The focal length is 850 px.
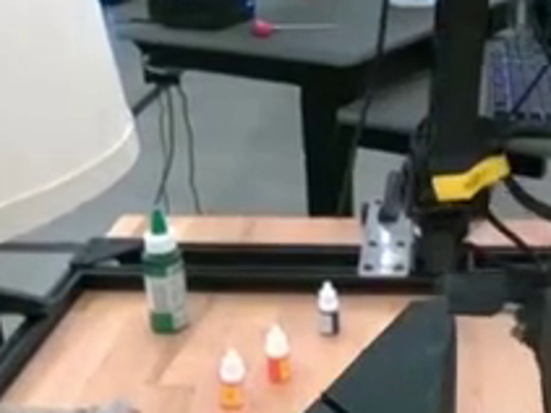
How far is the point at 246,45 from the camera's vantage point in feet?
3.861

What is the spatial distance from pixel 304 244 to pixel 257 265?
60 mm

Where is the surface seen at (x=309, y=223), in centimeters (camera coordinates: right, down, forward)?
(4.2, 1.9, 97.2)

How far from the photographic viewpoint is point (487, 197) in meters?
0.797

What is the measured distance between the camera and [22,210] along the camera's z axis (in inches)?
14.27

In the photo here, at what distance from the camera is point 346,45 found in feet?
3.733

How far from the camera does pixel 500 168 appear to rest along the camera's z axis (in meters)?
0.765

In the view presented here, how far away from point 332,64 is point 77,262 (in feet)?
1.311

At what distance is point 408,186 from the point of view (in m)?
0.823

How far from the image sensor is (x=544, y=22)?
0.447 meters

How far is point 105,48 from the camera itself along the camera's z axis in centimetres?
40.8

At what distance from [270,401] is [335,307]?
0.403ft

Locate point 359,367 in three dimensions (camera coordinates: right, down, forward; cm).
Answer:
(0.8, 1.6, 8.3)

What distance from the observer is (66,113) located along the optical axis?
1.239 ft

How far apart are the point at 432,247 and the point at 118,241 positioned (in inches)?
13.07

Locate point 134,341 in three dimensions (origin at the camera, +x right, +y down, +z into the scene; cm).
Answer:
(-12.3, 12.1, 80.0)
